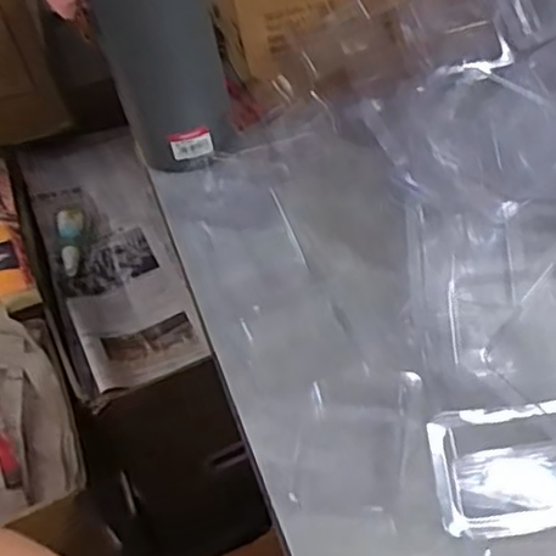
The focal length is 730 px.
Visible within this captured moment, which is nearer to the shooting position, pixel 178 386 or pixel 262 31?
pixel 262 31

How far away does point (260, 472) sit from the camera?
17.12 inches

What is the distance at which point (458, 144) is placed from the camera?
480 mm

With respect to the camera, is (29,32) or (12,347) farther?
(29,32)

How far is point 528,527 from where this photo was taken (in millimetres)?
366

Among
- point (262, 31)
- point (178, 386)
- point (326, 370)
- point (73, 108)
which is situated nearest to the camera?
point (326, 370)

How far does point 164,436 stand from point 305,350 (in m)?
0.567

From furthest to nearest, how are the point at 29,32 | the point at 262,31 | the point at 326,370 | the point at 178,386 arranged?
the point at 29,32 → the point at 178,386 → the point at 262,31 → the point at 326,370

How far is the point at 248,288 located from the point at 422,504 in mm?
198

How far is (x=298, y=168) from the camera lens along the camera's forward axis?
0.581 metres

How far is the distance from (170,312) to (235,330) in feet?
1.814

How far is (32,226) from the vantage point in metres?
1.159

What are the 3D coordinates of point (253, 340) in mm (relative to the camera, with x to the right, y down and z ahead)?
(-15, 41, 497)

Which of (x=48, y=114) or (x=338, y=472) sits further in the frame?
(x=48, y=114)

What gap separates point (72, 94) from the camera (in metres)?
1.348

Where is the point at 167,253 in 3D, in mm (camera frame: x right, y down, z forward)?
(-162, -37, 1127)

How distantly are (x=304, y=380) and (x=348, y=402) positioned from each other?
0.034 meters

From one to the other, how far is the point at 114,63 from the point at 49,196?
61.3 centimetres

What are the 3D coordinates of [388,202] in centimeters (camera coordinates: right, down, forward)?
(8.8, -5.9, 56.6)

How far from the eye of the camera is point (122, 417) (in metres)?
0.943

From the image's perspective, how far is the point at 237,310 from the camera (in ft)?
1.681

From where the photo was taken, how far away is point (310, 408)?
1.486 ft

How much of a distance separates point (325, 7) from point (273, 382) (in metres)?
0.340
